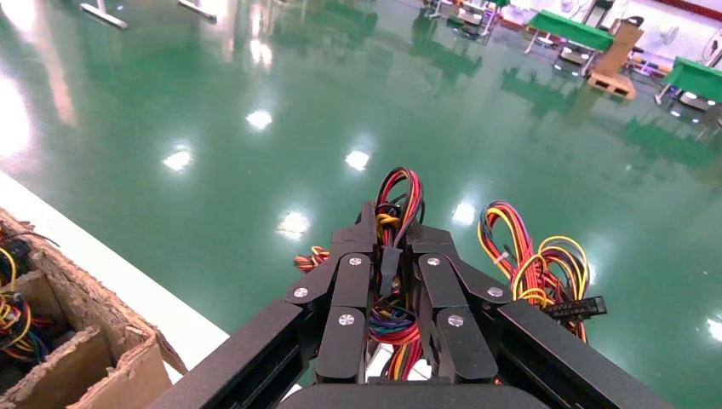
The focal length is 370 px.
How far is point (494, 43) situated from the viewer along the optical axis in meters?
4.414

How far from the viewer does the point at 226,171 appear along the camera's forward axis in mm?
1809

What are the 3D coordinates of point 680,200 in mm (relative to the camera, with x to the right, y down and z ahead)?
(2259, -58, 2618)

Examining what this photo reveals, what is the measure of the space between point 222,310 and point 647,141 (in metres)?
3.725

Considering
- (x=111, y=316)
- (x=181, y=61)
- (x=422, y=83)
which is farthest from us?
(x=422, y=83)

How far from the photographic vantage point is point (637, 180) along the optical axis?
271.4 cm

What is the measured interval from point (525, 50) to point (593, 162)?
2.315 meters

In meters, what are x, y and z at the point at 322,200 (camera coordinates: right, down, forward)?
(-0.199, -0.039, 1.801)

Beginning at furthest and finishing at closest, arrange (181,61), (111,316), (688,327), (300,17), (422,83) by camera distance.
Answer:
(300,17)
(422,83)
(181,61)
(688,327)
(111,316)

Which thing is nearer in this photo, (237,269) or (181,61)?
(237,269)

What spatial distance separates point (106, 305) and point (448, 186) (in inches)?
77.81

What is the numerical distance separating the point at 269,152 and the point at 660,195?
8.839 feet

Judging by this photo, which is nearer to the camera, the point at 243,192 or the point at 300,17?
the point at 243,192

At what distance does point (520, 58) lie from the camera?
4.193m

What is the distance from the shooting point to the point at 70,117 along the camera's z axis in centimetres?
184.9

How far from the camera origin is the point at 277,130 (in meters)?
2.150

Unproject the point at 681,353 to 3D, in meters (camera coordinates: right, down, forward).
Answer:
(1.382, 0.627, 1.599)

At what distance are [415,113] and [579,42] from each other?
2.940 metres

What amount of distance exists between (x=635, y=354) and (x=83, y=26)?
12.350 feet

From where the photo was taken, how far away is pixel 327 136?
2.214 m

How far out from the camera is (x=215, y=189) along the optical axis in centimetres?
170.3

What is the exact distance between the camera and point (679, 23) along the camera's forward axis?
4.759m

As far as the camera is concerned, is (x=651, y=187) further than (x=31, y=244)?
Yes
